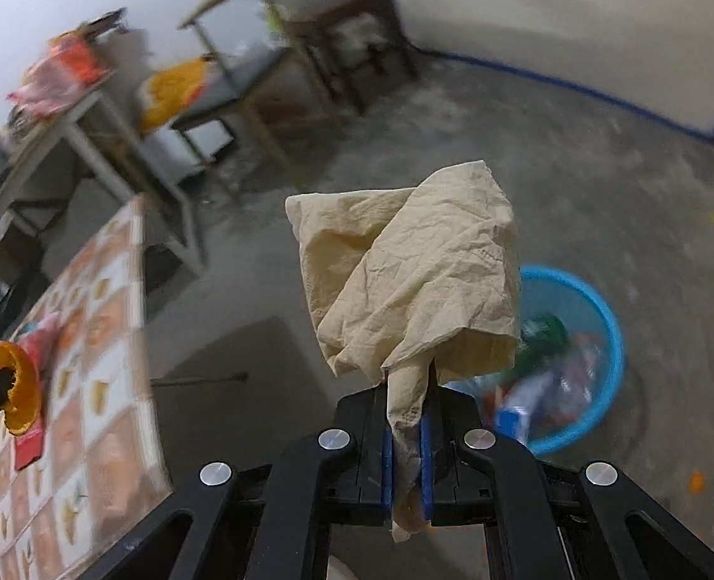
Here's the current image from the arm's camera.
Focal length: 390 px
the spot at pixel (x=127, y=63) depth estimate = 1.63 meters
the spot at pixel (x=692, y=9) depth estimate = 0.43 meters
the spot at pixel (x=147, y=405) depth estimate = 0.27 meters
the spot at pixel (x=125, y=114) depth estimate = 1.65 meters
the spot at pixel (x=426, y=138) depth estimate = 1.10 meters
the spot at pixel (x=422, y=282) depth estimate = 0.09 meters
